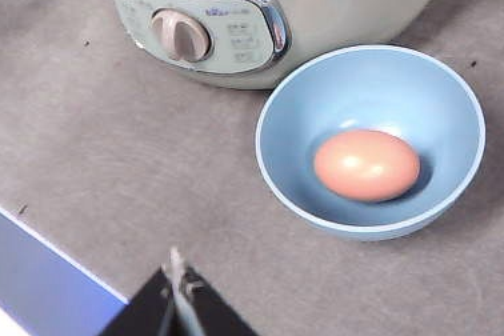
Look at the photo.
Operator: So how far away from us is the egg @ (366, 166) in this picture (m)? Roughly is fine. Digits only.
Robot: 0.34
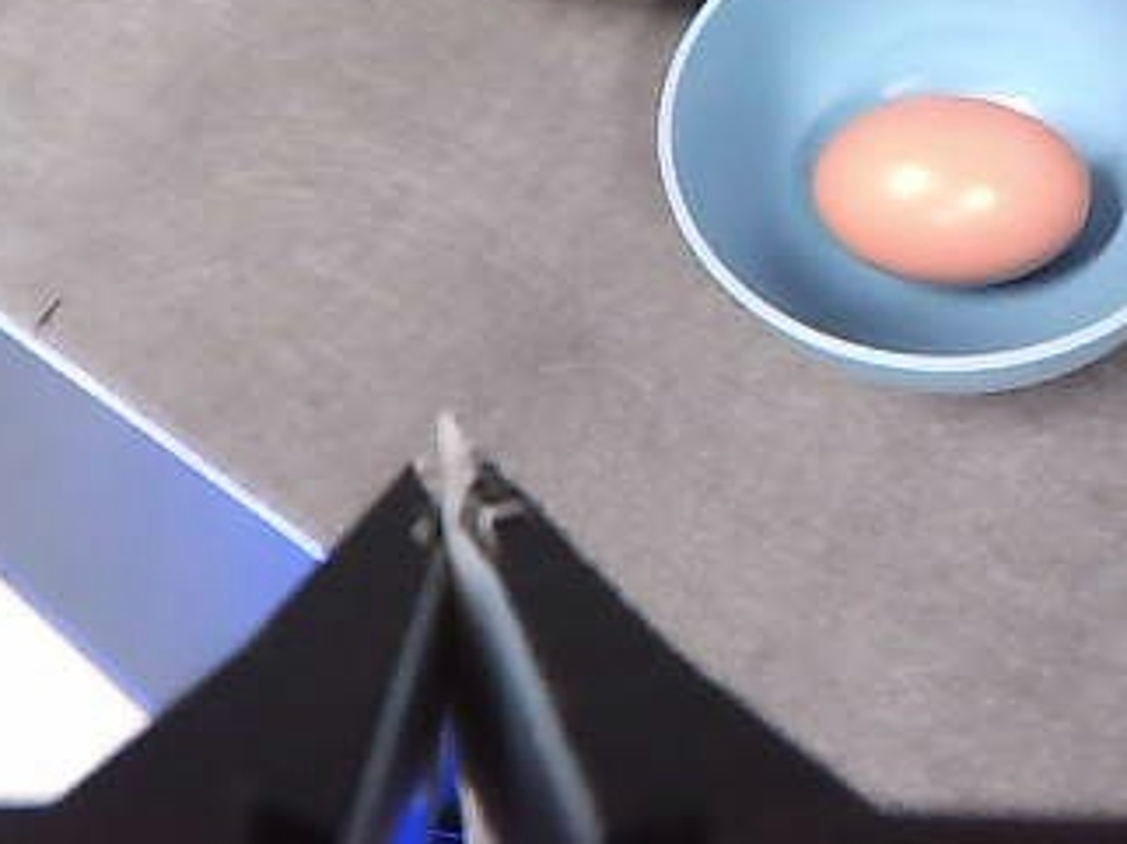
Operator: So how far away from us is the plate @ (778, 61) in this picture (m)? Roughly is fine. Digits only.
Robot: 0.38
